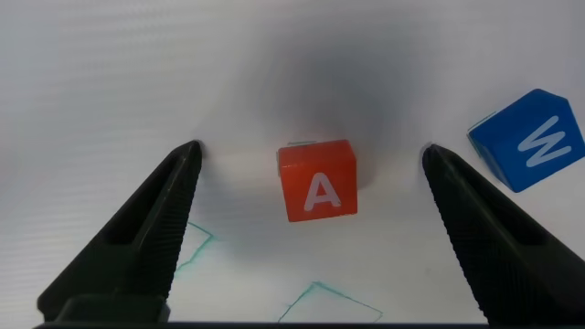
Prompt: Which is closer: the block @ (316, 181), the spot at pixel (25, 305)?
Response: That's the block @ (316, 181).

